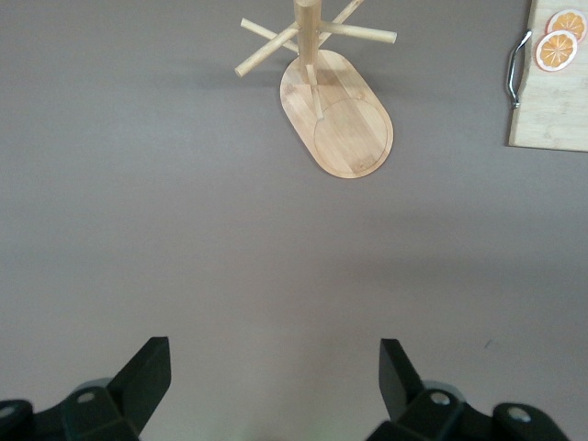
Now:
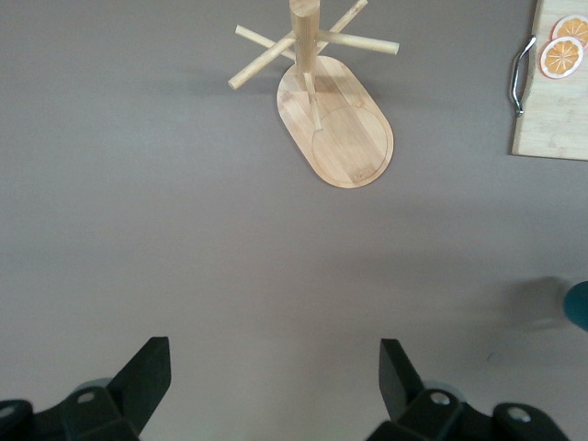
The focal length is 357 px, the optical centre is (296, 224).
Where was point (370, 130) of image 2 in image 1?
[370, 121]
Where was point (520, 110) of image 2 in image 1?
[516, 102]
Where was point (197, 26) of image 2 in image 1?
[202, 21]
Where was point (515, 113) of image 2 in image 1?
[512, 105]
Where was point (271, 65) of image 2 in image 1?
[274, 58]
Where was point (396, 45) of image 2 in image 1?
[394, 34]
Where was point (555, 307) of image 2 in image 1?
[551, 295]
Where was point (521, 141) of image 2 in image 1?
[517, 132]
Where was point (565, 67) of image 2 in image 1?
[560, 60]
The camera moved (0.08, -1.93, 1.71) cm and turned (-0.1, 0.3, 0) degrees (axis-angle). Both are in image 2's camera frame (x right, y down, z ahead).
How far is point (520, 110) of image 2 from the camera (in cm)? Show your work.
In image 1: (516, 102)
Lens distortion: small
Without the rotation = (516, 102) rotated by (0.1, -0.3, 0) degrees = (514, 102)
Parallax in y = 102 - 110 = -8 px, too small to triangulate
Depth ≈ 55.1 cm
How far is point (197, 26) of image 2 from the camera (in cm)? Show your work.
In image 1: (202, 21)
Lens distortion: small
Without the rotation = (202, 21) rotated by (0.1, -0.3, 0) degrees = (200, 20)
Parallax in y = 20 - 26 = -6 px, too small to triangulate
Depth ≈ 55.2 cm
